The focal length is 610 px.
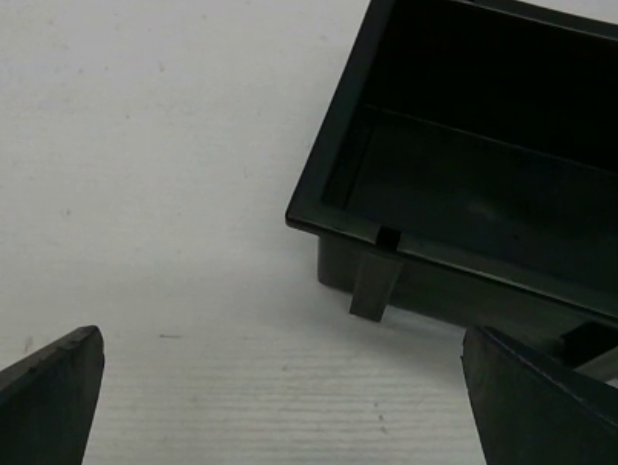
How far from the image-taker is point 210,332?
10.01 inches

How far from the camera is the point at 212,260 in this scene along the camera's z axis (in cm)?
26.9

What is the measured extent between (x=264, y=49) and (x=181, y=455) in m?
0.204

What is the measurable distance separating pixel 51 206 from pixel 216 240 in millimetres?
82

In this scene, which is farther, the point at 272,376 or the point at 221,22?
the point at 221,22

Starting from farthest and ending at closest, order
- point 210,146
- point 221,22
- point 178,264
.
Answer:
point 221,22 → point 210,146 → point 178,264

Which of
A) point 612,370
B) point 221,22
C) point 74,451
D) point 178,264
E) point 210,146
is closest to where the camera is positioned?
point 74,451

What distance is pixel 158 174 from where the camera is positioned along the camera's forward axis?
28.8 cm

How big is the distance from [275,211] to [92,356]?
14.7 centimetres

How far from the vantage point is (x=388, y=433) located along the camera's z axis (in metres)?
0.236

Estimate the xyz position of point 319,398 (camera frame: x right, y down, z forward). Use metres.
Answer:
(0.004, 0.067, 0.242)

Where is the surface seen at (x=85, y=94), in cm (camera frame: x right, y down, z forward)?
(-11.5, -7.1, 30.9)

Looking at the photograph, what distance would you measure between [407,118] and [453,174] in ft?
0.121

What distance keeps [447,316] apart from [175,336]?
0.114m

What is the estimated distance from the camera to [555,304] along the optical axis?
0.623ft

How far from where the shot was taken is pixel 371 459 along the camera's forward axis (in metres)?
0.232

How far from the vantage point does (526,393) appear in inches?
4.40

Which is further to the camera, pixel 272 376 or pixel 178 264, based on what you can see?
pixel 178 264

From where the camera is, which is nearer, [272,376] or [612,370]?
[612,370]

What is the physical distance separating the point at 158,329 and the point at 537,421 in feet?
0.598

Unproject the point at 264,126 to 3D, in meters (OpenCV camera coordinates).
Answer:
(-0.022, -0.052, 0.298)

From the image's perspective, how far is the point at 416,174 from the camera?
0.951 ft

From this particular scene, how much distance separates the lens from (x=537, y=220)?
11.00 inches
